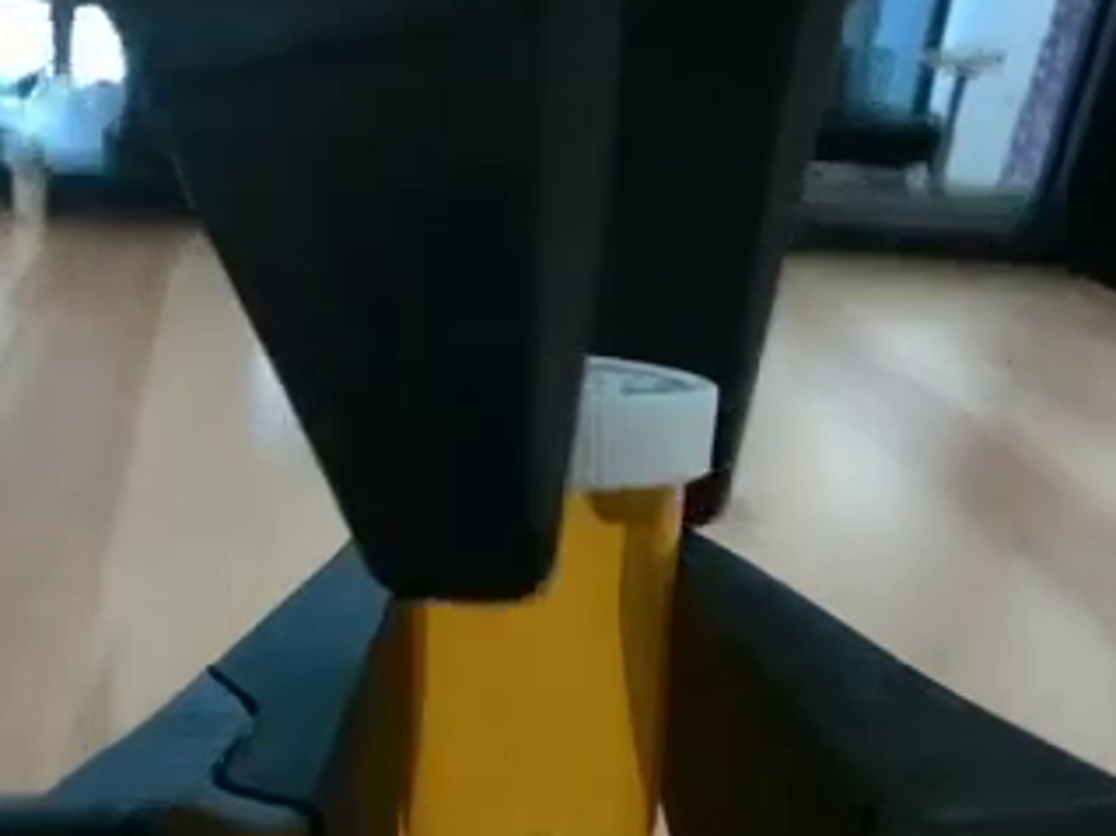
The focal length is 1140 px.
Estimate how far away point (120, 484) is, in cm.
22.6
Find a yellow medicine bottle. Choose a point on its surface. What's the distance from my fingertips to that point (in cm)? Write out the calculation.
Where the fingertips would meet: pixel (511, 580), depth ≈ 11.0 cm
Yellow medicine bottle: pixel (530, 806), depth ≈ 8.7 cm
Forward = object depth - fingertip depth = 8.7 - 11.0 = -2.3 cm
Right of the fingertips ≈ -0.1 cm
Down from the fingertips ≈ 1.4 cm
Total distance = sqrt(forward^2 + right^2 + down^2) = sqrt((-2.3)^2 + (-0.1)^2 + 1.4^2) = 2.7 cm
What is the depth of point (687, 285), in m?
0.10
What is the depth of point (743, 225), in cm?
10.3
